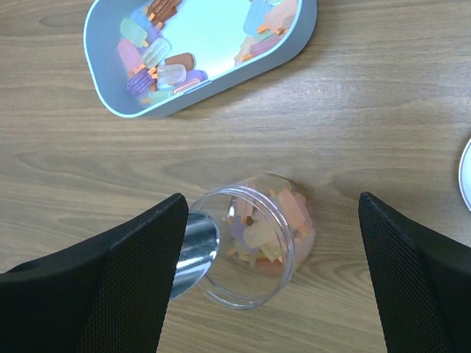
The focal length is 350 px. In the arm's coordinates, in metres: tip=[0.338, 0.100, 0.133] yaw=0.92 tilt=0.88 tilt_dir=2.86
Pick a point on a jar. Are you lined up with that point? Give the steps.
Jar: pixel (238, 277)
Where the gripper would land if it went straight down: (339, 171)
Gap right in the image ≈ -0.090 m
Gap up in the image ≈ -0.096 m
Image right, in the arm's axes = (cos(yaw), sin(yaw)) = (cos(0.92), sin(0.92)) = (0.606, 0.796)
Image up, in the arm's axes = (-sin(yaw), cos(yaw)) = (-0.796, 0.606)
Move = gap right × image right + gap up × image up = -0.090 × (0.606, 0.796) + (-0.096) × (-0.796, 0.606) = (0.022, -0.130) m
Target = tip + move = (0.338, 0.100) + (0.022, -0.130) = (0.360, -0.030) m
Length of the move = √(0.022² + (-0.130)²) = 0.132 m
Lined up (within 0.02 m)? 0.132 ≥ 0.02, so no
